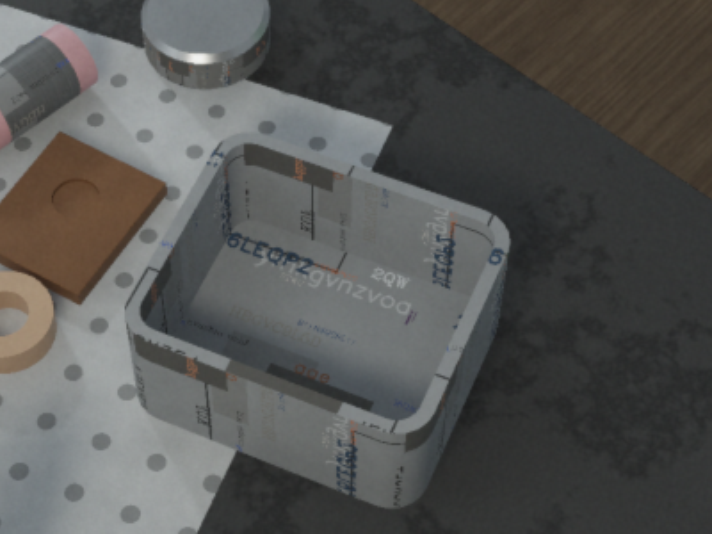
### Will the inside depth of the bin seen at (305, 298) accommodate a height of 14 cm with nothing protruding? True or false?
False

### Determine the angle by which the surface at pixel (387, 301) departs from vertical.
90 degrees

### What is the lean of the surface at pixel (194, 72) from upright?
1 degree

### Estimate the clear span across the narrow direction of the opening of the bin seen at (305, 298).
14 cm

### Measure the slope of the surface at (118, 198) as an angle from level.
0 degrees

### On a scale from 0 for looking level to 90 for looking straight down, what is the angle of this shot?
56 degrees

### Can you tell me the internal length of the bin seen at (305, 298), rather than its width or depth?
17 cm

